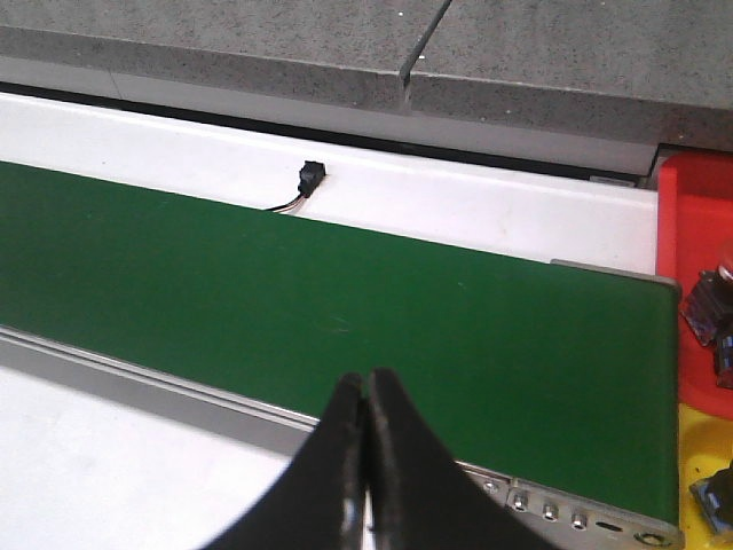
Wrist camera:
Q: What's the z-distance of point (x=452, y=64) from the camera?
(1) 10 inches (2) 20 inches
A: (2)
Q: Quick one: point (x=593, y=284) nearer the lens than point (x=504, y=517)?
(1) No (2) Yes
A: (1)
Q: Would point (x=647, y=92) be farther from the viewpoint than point (x=475, y=270)?
(1) No (2) Yes
A: (2)
Q: Estimate how far from the lens point (x=518, y=285) is.
(1) 25 inches (2) 14 inches
A: (2)
Q: Compute the depth of point (x=699, y=339) in camera coordinates.
(1) 4 inches (2) 8 inches (3) 16 inches
A: (3)
